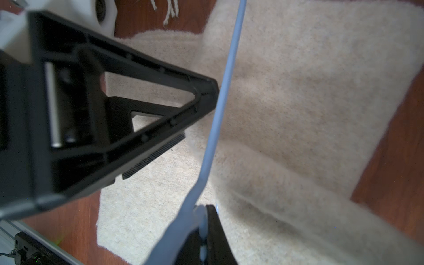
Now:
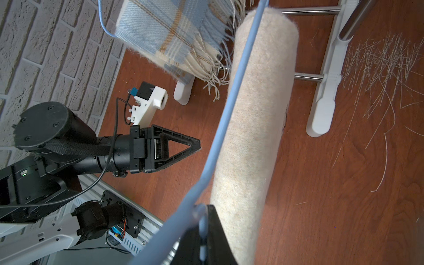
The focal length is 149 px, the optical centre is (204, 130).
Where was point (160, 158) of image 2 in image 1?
moved
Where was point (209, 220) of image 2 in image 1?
on the gripper
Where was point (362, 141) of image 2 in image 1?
out of view
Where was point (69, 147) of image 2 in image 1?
moved
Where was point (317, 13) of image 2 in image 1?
out of view
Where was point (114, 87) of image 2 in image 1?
out of view
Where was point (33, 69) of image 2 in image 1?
out of view
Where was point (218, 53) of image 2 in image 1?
out of view
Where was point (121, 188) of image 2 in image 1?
[41, 228]
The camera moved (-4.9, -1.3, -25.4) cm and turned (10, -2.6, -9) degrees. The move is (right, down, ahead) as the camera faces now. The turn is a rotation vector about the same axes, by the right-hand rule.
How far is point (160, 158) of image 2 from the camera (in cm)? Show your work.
Same point in image 1: it moved, so can't triangulate
Depth ≈ 23.6 cm
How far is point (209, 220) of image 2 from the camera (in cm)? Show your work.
Same point in image 1: it moves with the camera, so can't triangulate
Depth ≈ 8.1 cm
